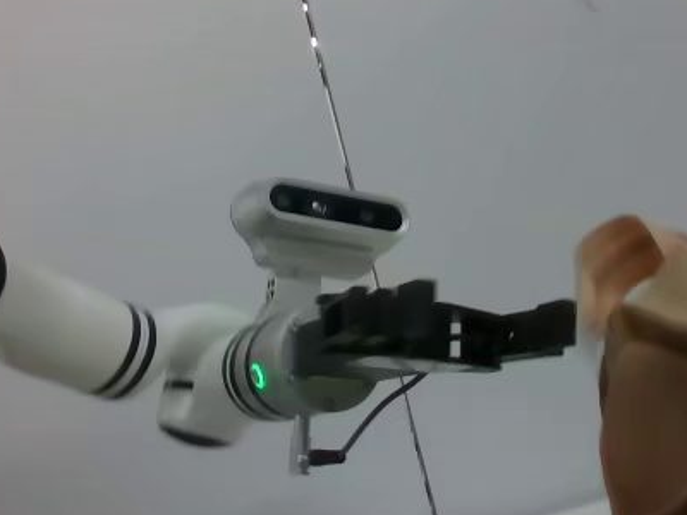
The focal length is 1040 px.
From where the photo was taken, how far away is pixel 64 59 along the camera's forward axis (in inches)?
33.62

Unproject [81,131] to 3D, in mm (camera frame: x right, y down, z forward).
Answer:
(-208, -101, 855)

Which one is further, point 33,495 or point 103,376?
point 33,495

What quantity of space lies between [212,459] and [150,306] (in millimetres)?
134

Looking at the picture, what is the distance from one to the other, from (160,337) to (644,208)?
0.480 m

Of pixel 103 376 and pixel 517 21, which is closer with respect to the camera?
pixel 103 376

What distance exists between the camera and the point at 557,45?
0.883 metres

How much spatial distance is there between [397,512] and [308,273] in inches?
14.44

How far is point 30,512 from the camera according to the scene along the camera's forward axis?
33.60 inches

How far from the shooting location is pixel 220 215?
862 millimetres

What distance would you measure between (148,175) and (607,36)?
1.327 feet

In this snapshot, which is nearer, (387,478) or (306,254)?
(306,254)

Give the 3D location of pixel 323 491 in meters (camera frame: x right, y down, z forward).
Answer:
(-0.016, 0.195, 0.867)

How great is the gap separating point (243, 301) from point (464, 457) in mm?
228

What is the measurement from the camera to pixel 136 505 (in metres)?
0.858

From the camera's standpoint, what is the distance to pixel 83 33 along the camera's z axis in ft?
2.805

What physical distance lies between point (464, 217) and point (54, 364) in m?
0.420

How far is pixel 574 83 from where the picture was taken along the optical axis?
34.78 inches

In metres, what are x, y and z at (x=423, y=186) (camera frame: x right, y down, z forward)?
(0.067, -0.060, 0.874)

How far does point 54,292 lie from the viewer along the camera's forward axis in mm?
542

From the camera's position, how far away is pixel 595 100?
88.4 cm
